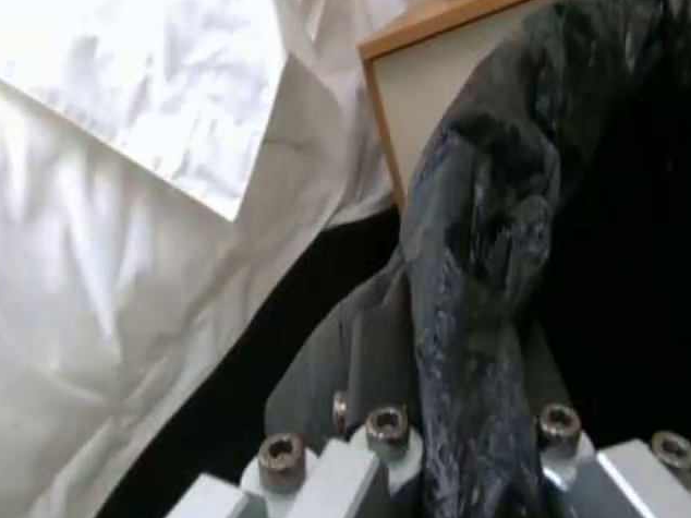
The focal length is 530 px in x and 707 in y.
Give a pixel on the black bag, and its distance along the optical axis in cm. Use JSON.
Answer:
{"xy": [477, 347], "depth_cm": 10.3}

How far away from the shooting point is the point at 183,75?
0.357 meters

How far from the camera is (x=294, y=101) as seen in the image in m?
0.448

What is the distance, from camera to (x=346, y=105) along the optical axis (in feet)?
2.164

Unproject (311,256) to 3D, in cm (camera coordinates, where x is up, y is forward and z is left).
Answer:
(0.1, 62.4, 3.8)

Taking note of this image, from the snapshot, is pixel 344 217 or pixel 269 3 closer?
pixel 269 3

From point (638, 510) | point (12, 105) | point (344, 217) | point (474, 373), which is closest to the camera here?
point (638, 510)

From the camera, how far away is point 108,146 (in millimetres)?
379

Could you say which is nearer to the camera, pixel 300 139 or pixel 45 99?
pixel 45 99

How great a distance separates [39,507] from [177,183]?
6.82 inches

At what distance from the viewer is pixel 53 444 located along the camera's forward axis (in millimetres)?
336

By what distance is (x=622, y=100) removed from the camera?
5.94 inches

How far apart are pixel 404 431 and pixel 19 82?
1.123 ft

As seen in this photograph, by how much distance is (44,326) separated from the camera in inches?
13.15

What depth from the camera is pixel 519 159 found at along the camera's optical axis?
0.421 feet

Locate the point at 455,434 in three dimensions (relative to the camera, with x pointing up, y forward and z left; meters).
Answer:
(-0.024, 0.093, -0.020)

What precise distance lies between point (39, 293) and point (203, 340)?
12.8 centimetres

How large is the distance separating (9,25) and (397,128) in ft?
1.241
